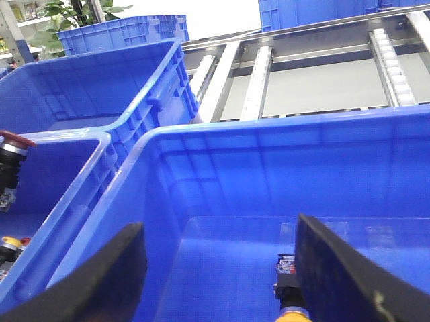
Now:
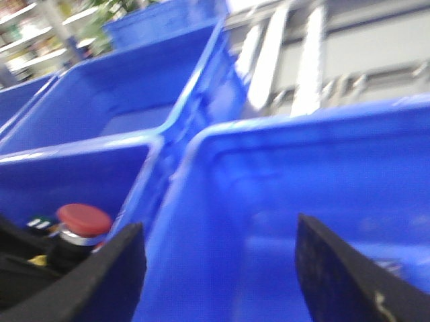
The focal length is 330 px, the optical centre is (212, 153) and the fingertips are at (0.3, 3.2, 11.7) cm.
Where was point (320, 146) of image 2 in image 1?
[254, 152]
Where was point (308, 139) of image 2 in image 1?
[245, 144]
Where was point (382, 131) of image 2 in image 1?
[302, 140]
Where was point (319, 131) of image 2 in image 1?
[254, 137]
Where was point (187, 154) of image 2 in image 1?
[134, 149]
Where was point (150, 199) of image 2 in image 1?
[92, 190]
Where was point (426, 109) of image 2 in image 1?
[337, 123]
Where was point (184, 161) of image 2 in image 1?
[130, 154]
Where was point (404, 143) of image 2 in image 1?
[318, 153]
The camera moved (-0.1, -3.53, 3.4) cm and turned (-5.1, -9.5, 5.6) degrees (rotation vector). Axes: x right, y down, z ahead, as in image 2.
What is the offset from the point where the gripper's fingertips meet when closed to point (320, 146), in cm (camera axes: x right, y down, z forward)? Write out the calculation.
In image 1: (254, 152)
Lens distortion: small
With the camera's turn undone = (254, 152) rotated by (5.1, 9.5, -5.6) degrees = (310, 115)
Disparity in y = 115 - 146 = -31 px
Pixels from centre = 115 - 153 = -38 px
Depth = (focal length · move down - pixels from centre · move ahead) / disparity = (330 · (-3.53) - (-38) · 3.4) / (-31) = (-1164.9 - (-129.2)) / (-31) = -1035.7 / (-31) = 33.4 cm
Right of the camera = (x - centre x) · depth / focal length = (320 - 212) · 33.4 / 330 = 10.9 cm
Down from the camera = (y - centre y) · depth / focal length = (146 - 153) · 33.4 / 330 = -0.7 cm
Offset = (right, down, depth) - fingertips = (10.9, -0.7, 33.4) - (0.3, 3.2, 11.7) = (10.6, -3.9, 21.7) cm
If I closed now, would that point be between the fingertips? no
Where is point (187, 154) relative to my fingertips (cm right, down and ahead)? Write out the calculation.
In image 1: (134, 149)
Lens distortion: small
With the camera's turn undone = (134, 149) rotated by (5.1, 9.5, -5.6) degrees = (188, 125)
Disparity in y = 125 - 154 = -29 px
Pixels from centre = 125 - 153 = -28 px
Depth = (focal length · move down - pixels from centre · move ahead) / disparity = (330 · (-3.53) - (-28) · 3.4) / (-29) = (-1164.9 - (-95.2)) / (-29) = -1069.7 / (-29) = 36.9 cm
Right of the camera = (x - centre x) · depth / focal length = (187 - 212) · 36.9 / 330 = -2.8 cm
Down from the camera = (y - centre y) · depth / focal length = (154 - 153) · 36.9 / 330 = 0.1 cm
Offset = (right, down, depth) - fingertips = (-2.8, 0.1, 36.9) - (0.3, 3.2, 11.7) = (-3.1, -3.1, 25.2) cm
If I closed now, would that point be between the fingertips? no
